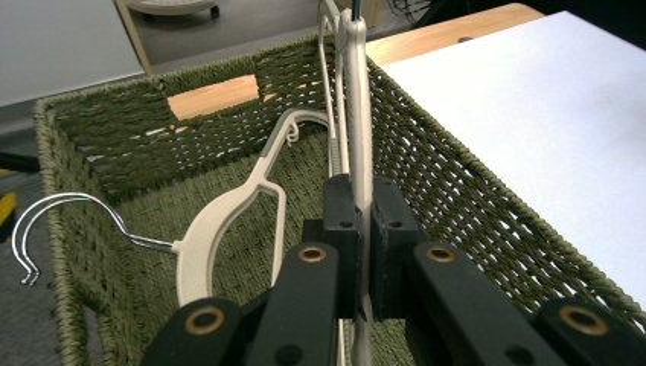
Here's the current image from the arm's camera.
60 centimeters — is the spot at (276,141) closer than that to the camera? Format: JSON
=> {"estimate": true}
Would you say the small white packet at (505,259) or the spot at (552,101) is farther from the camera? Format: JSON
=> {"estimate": null}
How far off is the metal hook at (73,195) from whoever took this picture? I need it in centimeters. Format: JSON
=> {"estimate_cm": 19.8}
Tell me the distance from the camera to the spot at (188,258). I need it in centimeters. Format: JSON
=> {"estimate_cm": 21.1}
